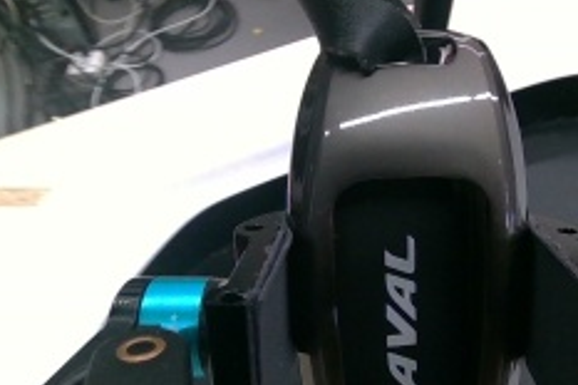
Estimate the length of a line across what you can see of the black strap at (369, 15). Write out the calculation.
Real span ≈ 1.4 cm
Edges: (322, 38), (400, 1)
Span in the image = √((400 - 322)² + (38 - 1)²) = 86 px
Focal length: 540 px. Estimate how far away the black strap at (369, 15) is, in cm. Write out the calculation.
Distance from the camera = focal length · real span / span in the image = 540 · 1.4 / 86 = 8.8 cm
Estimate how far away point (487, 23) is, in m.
0.34
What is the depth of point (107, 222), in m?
0.26
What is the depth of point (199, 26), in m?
1.44
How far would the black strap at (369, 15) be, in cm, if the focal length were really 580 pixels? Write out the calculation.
Distance from the camera = focal length · real span / span in the image = 580 · 1.4 / 86 = 9.4 cm
